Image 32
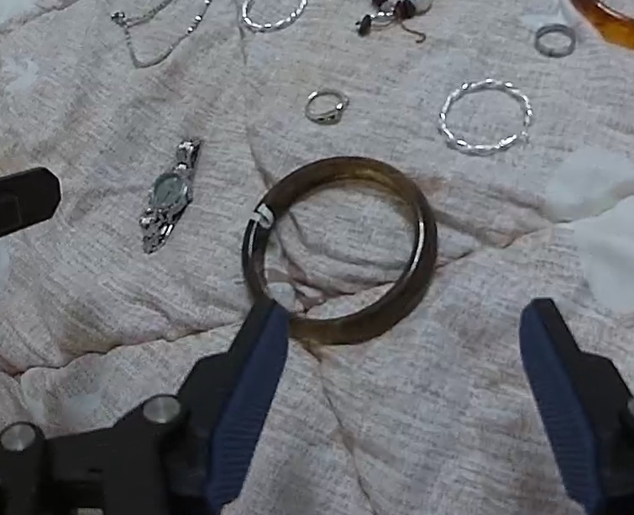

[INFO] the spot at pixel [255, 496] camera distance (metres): 0.159
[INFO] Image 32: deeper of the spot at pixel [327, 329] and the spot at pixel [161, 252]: spot at pixel [161, 252]
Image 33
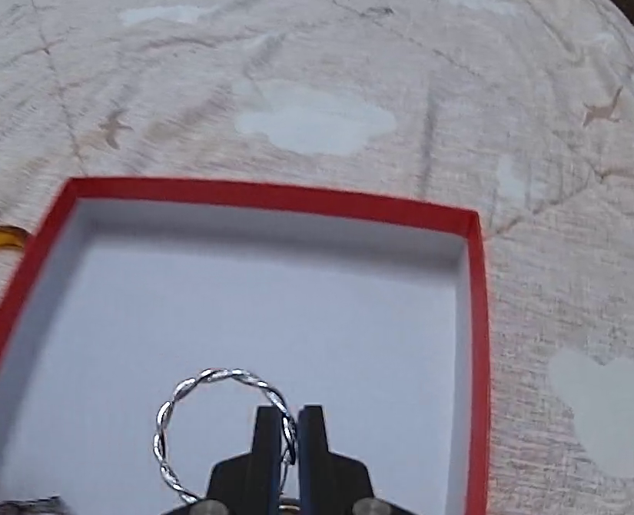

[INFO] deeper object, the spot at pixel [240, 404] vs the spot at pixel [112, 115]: spot at pixel [112, 115]
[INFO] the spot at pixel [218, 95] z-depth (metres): 0.317
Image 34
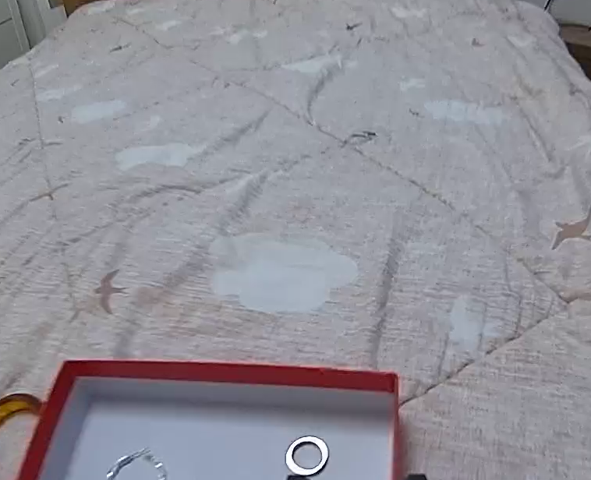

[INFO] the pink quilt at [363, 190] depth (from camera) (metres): 0.416
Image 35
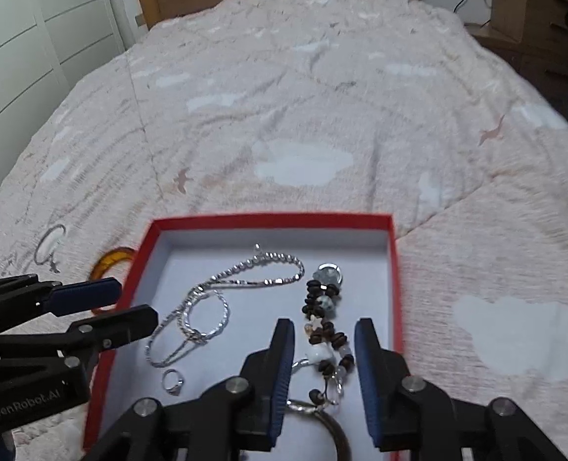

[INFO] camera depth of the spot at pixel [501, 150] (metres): 0.264
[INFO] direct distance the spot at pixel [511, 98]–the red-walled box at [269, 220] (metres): 0.386
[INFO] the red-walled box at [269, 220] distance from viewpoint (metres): 0.227
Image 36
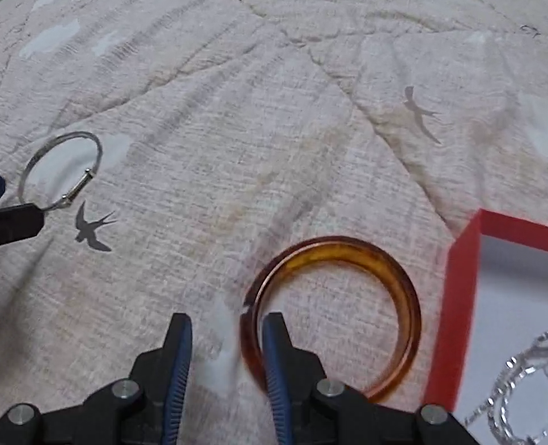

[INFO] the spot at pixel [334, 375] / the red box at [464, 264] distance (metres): 0.067
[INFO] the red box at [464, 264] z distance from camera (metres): 0.123
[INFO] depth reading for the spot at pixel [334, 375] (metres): 0.128
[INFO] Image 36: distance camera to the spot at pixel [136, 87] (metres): 0.228
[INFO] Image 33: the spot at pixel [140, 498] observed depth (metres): 0.161
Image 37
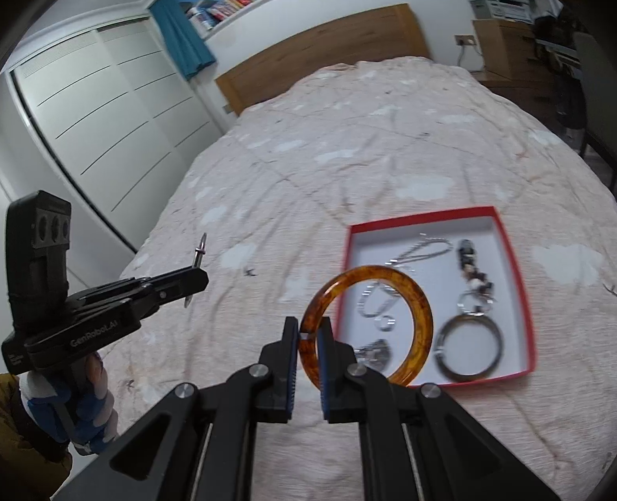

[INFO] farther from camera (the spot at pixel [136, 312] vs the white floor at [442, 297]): white floor at [442, 297]
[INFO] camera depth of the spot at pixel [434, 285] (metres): 0.250
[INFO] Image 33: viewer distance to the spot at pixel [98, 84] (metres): 0.345
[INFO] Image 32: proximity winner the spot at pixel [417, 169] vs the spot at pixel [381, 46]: spot at pixel [417, 169]
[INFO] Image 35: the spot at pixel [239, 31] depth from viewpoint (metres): 0.863
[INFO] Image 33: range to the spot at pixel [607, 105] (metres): 0.317
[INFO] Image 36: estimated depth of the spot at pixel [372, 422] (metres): 0.067
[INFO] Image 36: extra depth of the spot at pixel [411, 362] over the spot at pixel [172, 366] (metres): 0.036
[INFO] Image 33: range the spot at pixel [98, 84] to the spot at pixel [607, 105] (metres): 0.416
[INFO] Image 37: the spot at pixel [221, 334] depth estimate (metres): 0.340
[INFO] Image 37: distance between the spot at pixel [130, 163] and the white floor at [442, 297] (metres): 1.588
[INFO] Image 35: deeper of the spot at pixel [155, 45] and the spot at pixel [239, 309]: spot at pixel [155, 45]
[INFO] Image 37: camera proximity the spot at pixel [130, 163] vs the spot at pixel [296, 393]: spot at pixel [296, 393]
